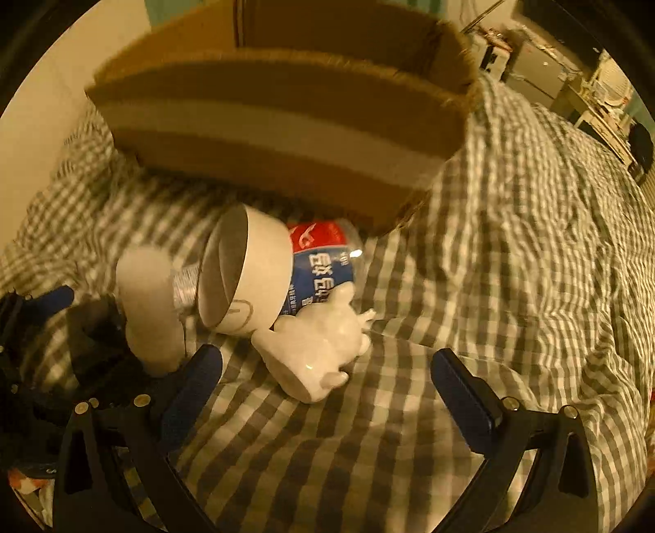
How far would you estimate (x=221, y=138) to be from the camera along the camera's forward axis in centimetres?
14.0

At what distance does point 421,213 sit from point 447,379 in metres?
0.148

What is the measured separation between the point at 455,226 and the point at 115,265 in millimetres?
279

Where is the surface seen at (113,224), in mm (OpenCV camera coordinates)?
(-187, -45, 159)

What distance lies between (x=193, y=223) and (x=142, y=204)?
0.059m

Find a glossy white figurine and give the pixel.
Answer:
(315,349)

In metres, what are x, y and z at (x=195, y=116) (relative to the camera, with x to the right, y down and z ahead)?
(-0.082, -0.100, 0.119)

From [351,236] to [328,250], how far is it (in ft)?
0.072

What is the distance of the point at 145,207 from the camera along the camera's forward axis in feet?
0.576

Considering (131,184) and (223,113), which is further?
(131,184)

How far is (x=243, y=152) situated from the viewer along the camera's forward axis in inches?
6.03

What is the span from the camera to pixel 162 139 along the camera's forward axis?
0.136 metres

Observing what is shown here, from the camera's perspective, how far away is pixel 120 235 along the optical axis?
0.516 feet

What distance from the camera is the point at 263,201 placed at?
20.4cm

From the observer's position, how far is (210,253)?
167mm

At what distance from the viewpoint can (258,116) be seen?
0.122 m

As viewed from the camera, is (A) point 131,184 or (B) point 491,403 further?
(A) point 131,184

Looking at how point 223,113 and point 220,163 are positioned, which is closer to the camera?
point 223,113
